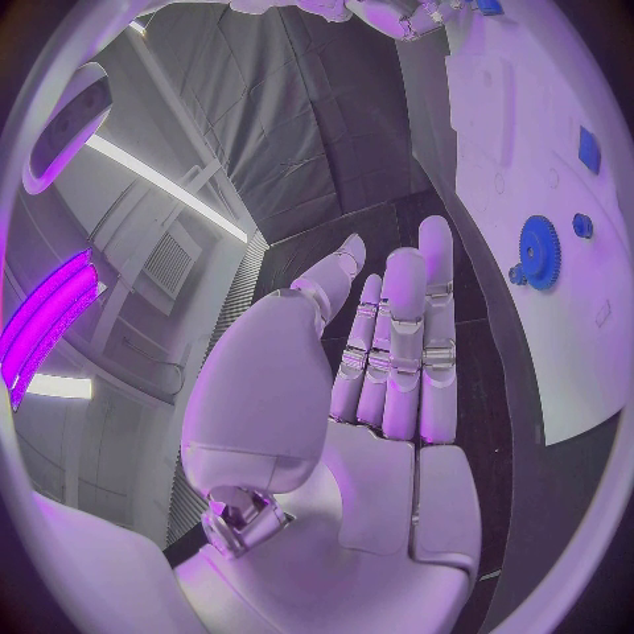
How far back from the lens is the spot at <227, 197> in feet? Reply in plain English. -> The camera sees the spot at <227, 197> at a depth of 6.4 feet.
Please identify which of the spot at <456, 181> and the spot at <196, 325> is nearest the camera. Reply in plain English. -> Of the spot at <456, 181> and the spot at <196, 325>, the camera is closer to the spot at <456, 181>.
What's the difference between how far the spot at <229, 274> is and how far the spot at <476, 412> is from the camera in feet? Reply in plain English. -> The depth gap between the spot at <476, 412> and the farther spot at <229, 274> is 4.2 feet.
